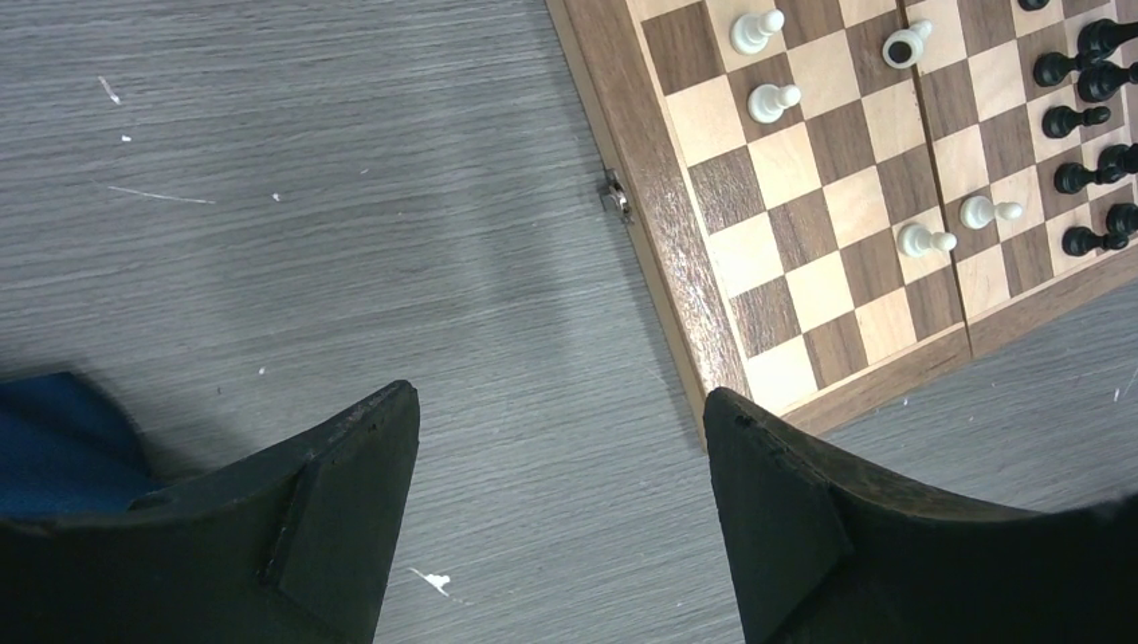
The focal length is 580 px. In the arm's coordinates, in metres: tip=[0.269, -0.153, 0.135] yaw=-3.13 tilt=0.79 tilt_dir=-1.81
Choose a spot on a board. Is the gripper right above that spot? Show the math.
Board: pixel (816, 321)
Spot straight below the gripper: (499, 336)
Error right in the image ≈ 0.146 m
Error up in the image ≈ 0.006 m
Image right, in the arm's axes = (cos(yaw), sin(yaw)) = (cos(-3.13), sin(-3.13)) = (-1.000, -0.012)
Image up, in the arm's axes = (-sin(yaw), cos(yaw)) = (0.012, -1.000)
Move = error right × image right + error up × image up = 0.146 × (-1.000, -0.012) + 0.006 × (0.012, -1.000) = (-0.146, -0.008) m
Goal = tip + move = (0.269, -0.153) + (-0.146, -0.008) = (0.123, -0.161) m
Distance to move = √((-0.146)² + (-0.008)²) = 0.146 m
Lined up (within 0.02 m)? 0.146 ≥ 0.02, so no
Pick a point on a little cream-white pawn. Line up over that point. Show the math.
Little cream-white pawn: pixel (918, 240)
Spot straight below the gripper: (499, 336)
Error right in the image ≈ 0.192 m
Error up in the image ≈ 0.045 m
Image right, in the arm's axes = (cos(yaw), sin(yaw)) = (cos(-3.13), sin(-3.13)) = (-1.000, -0.012)
Image up, in the arm's axes = (-sin(yaw), cos(yaw)) = (0.012, -1.000)
Move = error right × image right + error up × image up = 0.192 × (-1.000, -0.012) + 0.045 × (0.012, -1.000) = (-0.191, -0.047) m
Goal = tip + move = (0.269, -0.153) + (-0.191, -0.047) = (0.078, -0.200) m
Distance to move = √((-0.191)² + (-0.047)²) = 0.197 m
Already lined up (within 0.02 m)? 0.197 ≥ 0.02, so no
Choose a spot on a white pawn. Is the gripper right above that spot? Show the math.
White pawn: pixel (772, 99)
Spot straight below the gripper: (499, 336)
Error right in the image ≈ 0.110 m
Error up in the image ≈ 0.102 m
Image right, in the arm's axes = (cos(yaw), sin(yaw)) = (cos(-3.13), sin(-3.13)) = (-1.000, -0.012)
Image up, in the arm's axes = (-sin(yaw), cos(yaw)) = (0.012, -1.000)
Move = error right × image right + error up × image up = 0.110 × (-1.000, -0.012) + 0.102 × (0.012, -1.000) = (-0.109, -0.103) m
Goal = tip + move = (0.269, -0.153) + (-0.109, -0.103) = (0.160, -0.256) m
Distance to move = √((-0.109)² + (-0.103)²) = 0.150 m
Lined up (within 0.02 m)? 0.150 ≥ 0.02, so no
